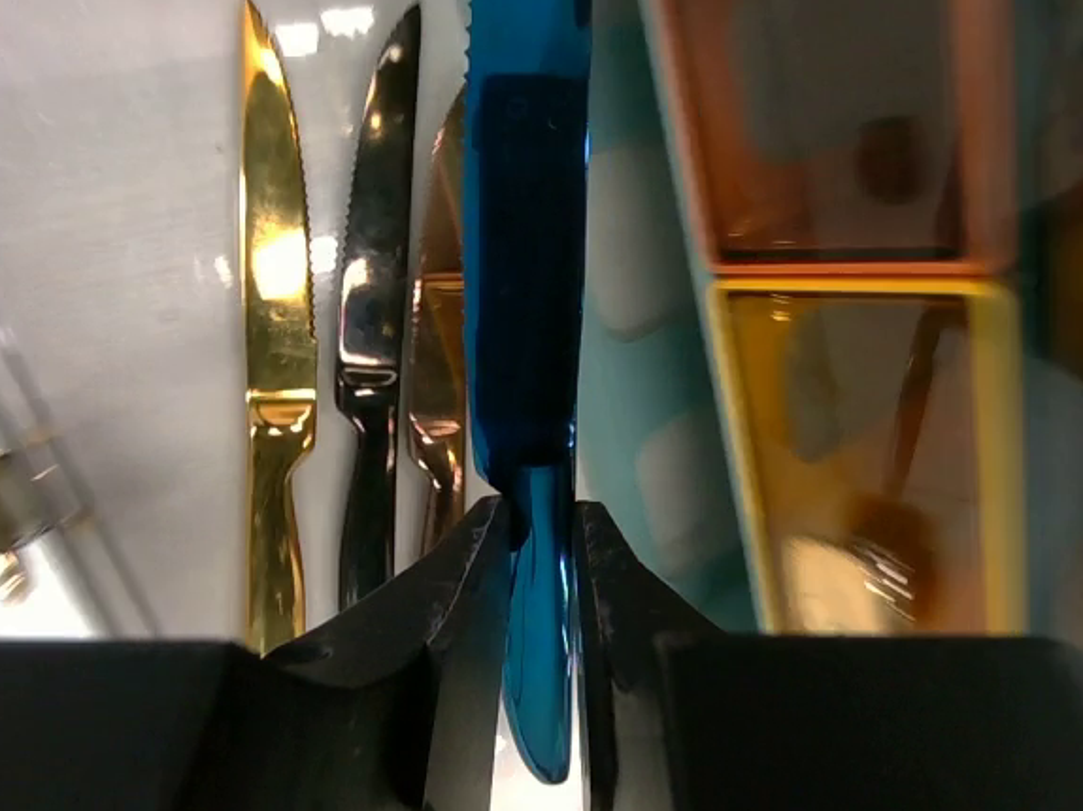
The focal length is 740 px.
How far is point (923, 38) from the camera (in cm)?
13.1
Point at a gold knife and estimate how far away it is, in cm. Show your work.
Pixel: (272, 215)
Edges: (246, 326), (312, 325)
Size in pixels = √((312 - 246)² + (326 - 325)²) = 66 px
Physical size ≈ 1.7 cm
Distance from the camera = focal length × physical size / size in pixels = 740 × 1.7 / 66 = 19.1 cm
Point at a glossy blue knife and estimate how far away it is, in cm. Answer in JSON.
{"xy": [529, 49], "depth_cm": 10.5}
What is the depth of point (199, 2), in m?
0.179
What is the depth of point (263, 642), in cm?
21.6
